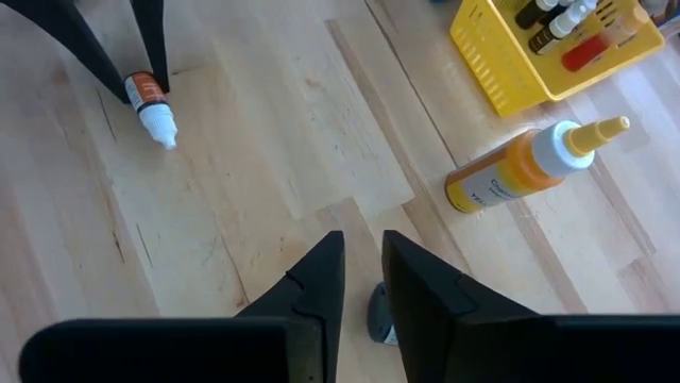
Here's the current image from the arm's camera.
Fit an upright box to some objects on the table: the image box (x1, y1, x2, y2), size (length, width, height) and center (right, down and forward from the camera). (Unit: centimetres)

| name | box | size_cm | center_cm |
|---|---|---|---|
| orange glue bottle | [445, 116, 630, 213] | [3.2, 2.2, 11.2] | [10.1, -1.1, 20.7] |

